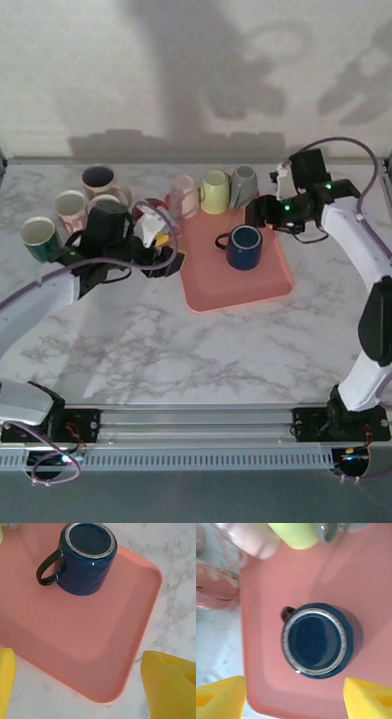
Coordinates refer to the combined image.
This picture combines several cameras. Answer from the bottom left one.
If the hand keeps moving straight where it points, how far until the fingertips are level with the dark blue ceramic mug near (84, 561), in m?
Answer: around 0.176 m
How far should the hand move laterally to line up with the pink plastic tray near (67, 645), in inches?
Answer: left by 0.6 in
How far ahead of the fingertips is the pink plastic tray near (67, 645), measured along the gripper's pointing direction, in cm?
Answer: around 14.1 cm
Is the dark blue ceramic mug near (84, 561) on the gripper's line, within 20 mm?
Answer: yes
